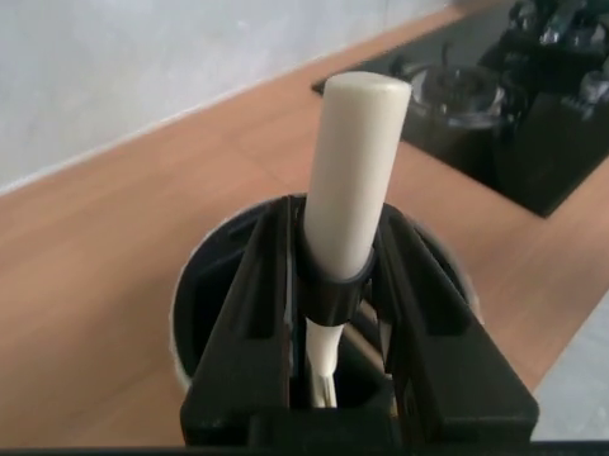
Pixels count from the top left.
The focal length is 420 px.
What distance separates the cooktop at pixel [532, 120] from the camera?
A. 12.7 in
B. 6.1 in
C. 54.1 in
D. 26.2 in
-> D
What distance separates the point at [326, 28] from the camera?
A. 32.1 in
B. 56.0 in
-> A
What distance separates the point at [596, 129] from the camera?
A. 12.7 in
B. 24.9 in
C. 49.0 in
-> B
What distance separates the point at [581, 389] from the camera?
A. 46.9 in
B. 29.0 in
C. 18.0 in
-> A
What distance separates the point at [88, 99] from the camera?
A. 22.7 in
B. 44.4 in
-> A
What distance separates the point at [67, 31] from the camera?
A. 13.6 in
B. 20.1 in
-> B
